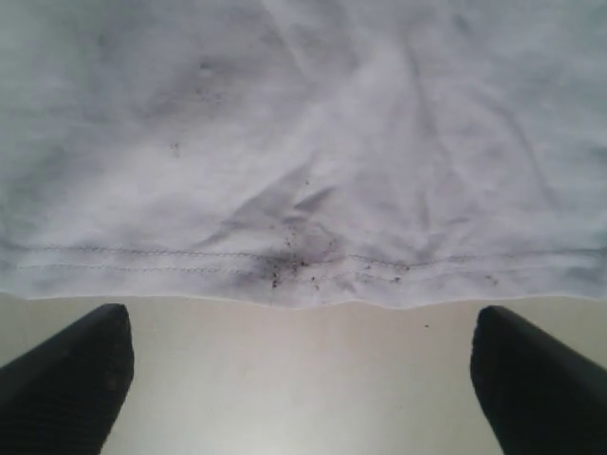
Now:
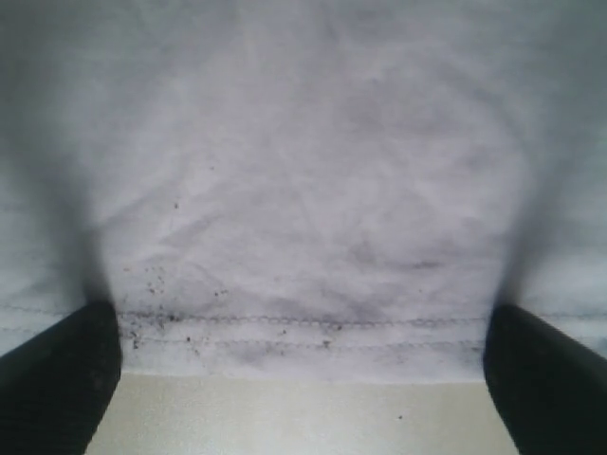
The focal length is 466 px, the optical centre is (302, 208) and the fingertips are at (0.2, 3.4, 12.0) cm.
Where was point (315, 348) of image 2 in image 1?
[389, 281]
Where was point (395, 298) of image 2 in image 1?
[440, 243]
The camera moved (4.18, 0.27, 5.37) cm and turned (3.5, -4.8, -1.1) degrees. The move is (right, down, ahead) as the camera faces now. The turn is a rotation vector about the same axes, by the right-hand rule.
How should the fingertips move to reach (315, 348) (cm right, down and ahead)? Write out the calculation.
In image 1: (389, 281)
Lens distortion: small
Corrected for the turn = (389, 281) rotated by (-3.5, 4.8, 1.1) degrees = (430, 314)
Shift in x = 430 - 315 = 115 px
Pixels from centre = 430 - 302 = 128 px
Depth = (focal length * move right - pixels from centre * move ahead) / shift = (466 * 4.18 - 128 * 5.37) / 115 = (1947.88 - 687.36) / 115 = 1260.52 / 115 = 11.0 cm
Right of the camera = (x - centre x) * depth / focal length = (315 - 302) * 11.0 / 466 = 0.3 cm
Down from the camera = (y - centre y) * depth / focal length = (348 - 208) * 11.0 / 466 = 3.3 cm
From the fingertips = (right, down, depth) - fingertips = (0.3, 3.3, 11.0) - (0.2, 3.4, 12.0) = (0.1, -0.1, -1.0) cm
Between the fingers? yes
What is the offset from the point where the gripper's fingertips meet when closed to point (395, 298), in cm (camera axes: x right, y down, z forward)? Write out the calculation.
In image 1: (440, 243)
Lens distortion: small
Corrected for the turn = (440, 243) rotated by (-3.5, 4.8, 1.1) degrees = (484, 276)
Shift in x = 484 - 395 = 89 px
Pixels from centre = 484 - 302 = 182 px
Depth = (focal length * move right - pixels from centre * move ahead) / shift = (466 * 4.18 - 182 * 5.37) / 89 = (1947.88 - 977.34) / 89 = 970.54 / 89 = 10.9 cm
Right of the camera = (x - centre x) * depth / focal length = (395 - 302) * 10.9 / 466 = 2.2 cm
Down from the camera = (y - centre y) * depth / focal length = (298 - 208) * 10.9 / 466 = 2.1 cm
From the fingertips = (right, down, depth) - fingertips = (2.2, 2.1, 10.9) - (0.2, 3.4, 12.0) = (2.0, -1.3, -1.1) cm
Between the fingers? maybe
